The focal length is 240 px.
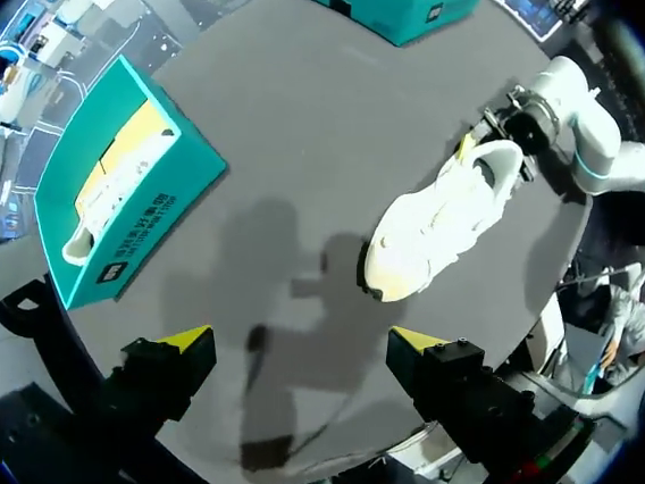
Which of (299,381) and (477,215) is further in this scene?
(299,381)

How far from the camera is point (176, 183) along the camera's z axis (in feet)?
0.901

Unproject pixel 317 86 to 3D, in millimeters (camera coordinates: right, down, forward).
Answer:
(-6, -260, 344)

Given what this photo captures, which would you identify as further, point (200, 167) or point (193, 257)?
point (193, 257)

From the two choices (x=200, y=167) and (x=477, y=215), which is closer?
(x=477, y=215)

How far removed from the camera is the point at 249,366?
13.85 inches

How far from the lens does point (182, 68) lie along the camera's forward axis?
34.4cm

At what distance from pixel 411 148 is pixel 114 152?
587 mm

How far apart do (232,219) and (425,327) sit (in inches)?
13.78

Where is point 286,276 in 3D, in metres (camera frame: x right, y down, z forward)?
(-0.053, 0.051, 0.349)

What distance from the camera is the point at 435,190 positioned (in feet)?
0.936

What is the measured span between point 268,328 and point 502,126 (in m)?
0.497

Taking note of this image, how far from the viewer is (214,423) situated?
35.5 centimetres

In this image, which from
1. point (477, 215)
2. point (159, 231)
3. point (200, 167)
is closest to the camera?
point (477, 215)

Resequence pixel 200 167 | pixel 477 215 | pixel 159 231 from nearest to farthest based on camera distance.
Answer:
pixel 477 215
pixel 200 167
pixel 159 231

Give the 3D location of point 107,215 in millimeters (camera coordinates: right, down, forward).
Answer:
(-323, -42, 252)

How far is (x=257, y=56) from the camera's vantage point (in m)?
0.343

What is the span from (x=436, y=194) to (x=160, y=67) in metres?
0.619

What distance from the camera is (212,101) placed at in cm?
34.6

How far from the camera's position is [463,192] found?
25.1 cm

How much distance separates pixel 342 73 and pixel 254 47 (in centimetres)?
18.8

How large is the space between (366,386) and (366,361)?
0.052 meters

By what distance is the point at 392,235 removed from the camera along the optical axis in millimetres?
289
